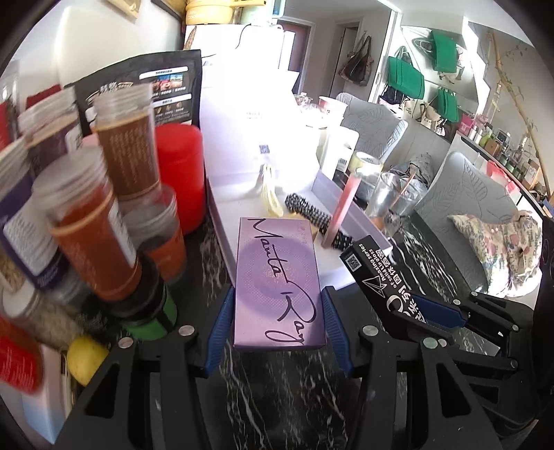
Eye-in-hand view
What's the actual width across the purple box?
Options: 0.048m | 0.033m
Answer:
0.048m
Between the red canister near (179, 143) and the pink stick near (353, 183), how far is it?
Options: 0.219m | 0.675m | 0.385m
Answer:
0.219m
Please tell me the depth of the red canister near (179, 143) as seen from the camera.
Options: 0.105m | 0.152m | 0.319m | 0.221m
Answer:
0.221m
